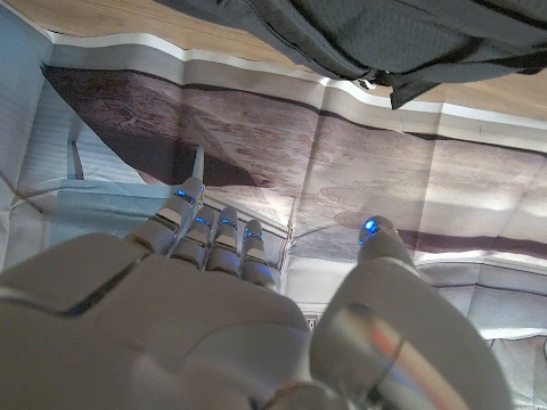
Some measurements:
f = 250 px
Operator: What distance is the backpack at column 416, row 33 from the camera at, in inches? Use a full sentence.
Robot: From the look of it, the backpack at column 416, row 33 is 9.6 inches from the camera.
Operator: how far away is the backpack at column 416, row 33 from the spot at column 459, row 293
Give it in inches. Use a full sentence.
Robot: The straight-line distance between the spot at column 459, row 293 and the backpack at column 416, row 33 is 21.7 inches.
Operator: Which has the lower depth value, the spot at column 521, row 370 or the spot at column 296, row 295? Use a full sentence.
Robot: Looking at the spot at column 521, row 370 and the spot at column 296, row 295, what sits nearer the lens is the spot at column 296, row 295.
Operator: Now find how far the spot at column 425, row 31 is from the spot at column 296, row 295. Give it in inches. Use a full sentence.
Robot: A string stretched from the spot at column 296, row 295 to the spot at column 425, row 31 would measure 15.7 inches.
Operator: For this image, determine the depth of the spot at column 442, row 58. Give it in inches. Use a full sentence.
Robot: The spot at column 442, row 58 has a depth from the camera of 10.8 inches.
